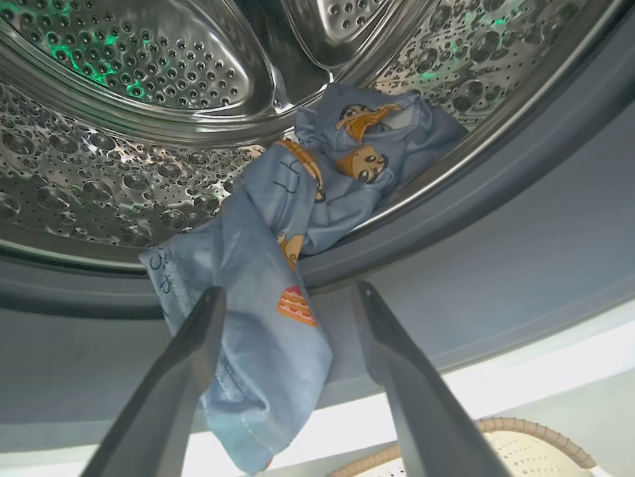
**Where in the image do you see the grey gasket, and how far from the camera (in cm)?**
(521,199), 14.3 centimetres

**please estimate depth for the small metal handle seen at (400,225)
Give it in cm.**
Not in the image

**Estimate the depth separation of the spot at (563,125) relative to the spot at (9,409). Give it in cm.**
2.8

